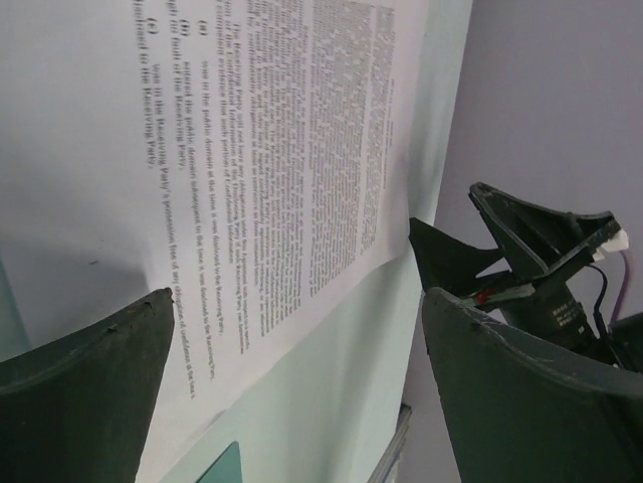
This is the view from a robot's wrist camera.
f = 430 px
From the camera's point of view, is the point at (x=634, y=318) or the point at (x=455, y=204) farther away? Tell me briefly. -> The point at (x=455, y=204) lies farther out.
As seen in the photo, which lies farther from the camera: the point at (x=418, y=459) or the point at (x=509, y=389)? Tell me briefly. -> The point at (x=418, y=459), I'd say.
depth of the point at (x=572, y=81)
Give it in m. Tell me briefly. -> Roughly 0.445 meters.
